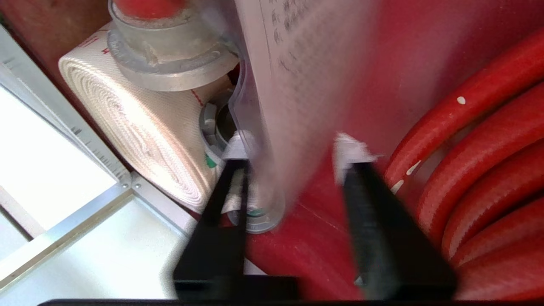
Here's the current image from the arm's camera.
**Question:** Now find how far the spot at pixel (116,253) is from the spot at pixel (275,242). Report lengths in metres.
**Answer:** 0.254m.

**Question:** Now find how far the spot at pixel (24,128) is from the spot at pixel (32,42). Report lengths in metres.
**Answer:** 0.481m.

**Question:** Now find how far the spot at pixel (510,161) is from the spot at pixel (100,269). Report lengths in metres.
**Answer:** 0.504m.

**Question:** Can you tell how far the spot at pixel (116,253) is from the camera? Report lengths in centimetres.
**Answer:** 43.3cm.

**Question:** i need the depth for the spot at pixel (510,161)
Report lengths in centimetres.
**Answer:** 12.9cm.

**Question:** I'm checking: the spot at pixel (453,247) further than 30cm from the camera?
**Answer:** Nope.

